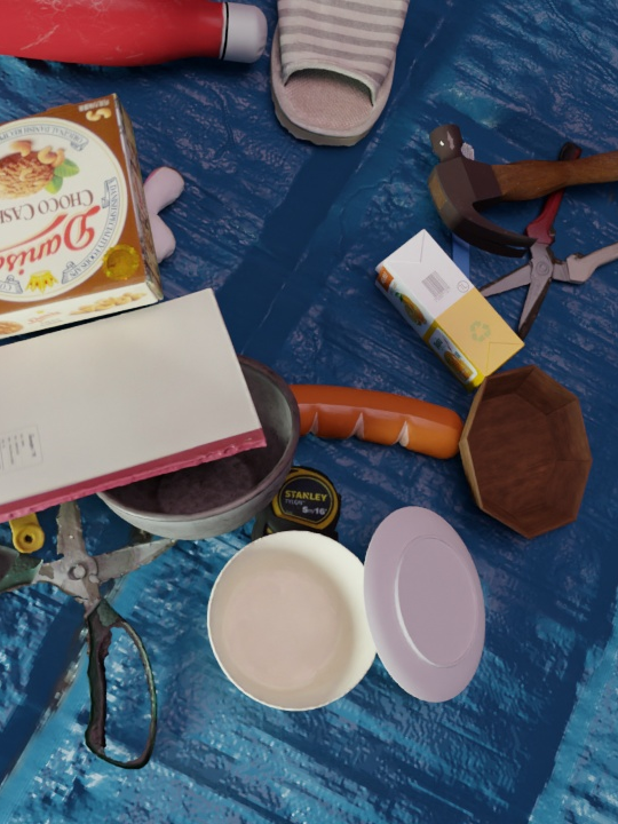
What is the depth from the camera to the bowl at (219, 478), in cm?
70.7
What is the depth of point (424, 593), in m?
0.721
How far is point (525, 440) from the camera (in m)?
0.778
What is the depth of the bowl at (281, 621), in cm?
70.7
